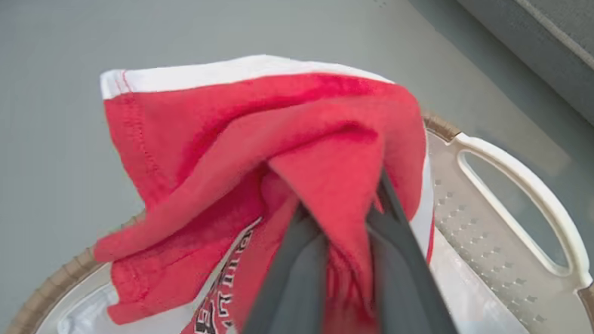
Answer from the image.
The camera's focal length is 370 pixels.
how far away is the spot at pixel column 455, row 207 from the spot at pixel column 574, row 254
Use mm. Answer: Roughly 83 millimetres in a straight line.
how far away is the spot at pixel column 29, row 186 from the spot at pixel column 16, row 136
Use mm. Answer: Roughly 59 millimetres in a straight line.
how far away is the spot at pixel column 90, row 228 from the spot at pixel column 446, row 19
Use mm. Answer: Roughly 471 millimetres in a straight line.
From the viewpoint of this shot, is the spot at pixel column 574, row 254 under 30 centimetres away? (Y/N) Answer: Y
